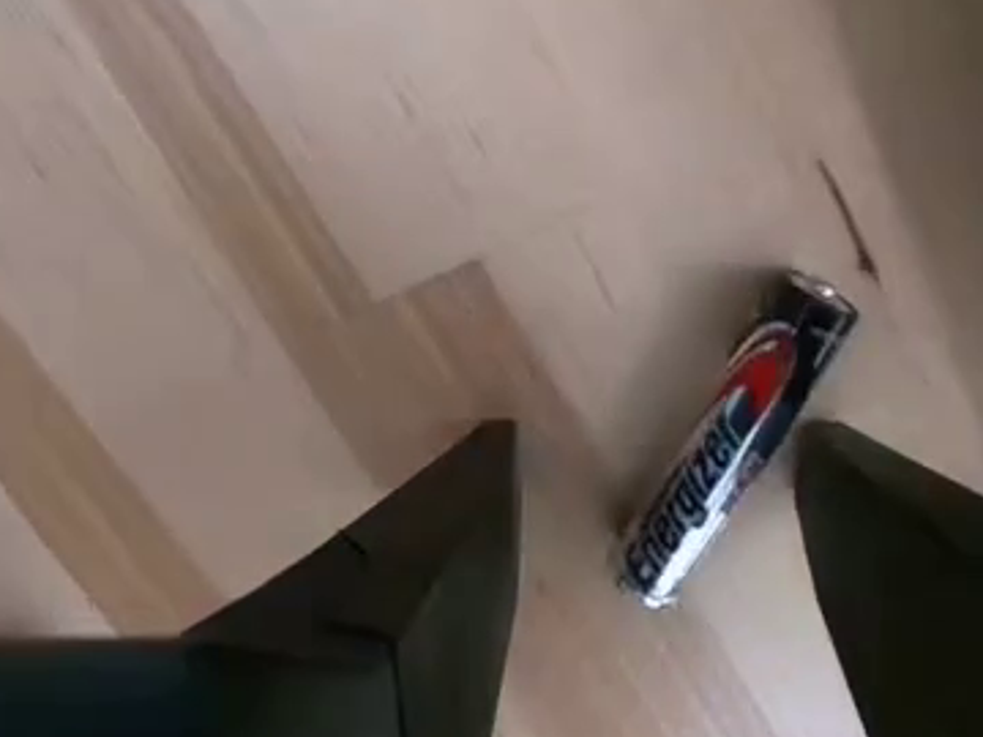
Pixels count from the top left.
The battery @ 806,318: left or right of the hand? Right
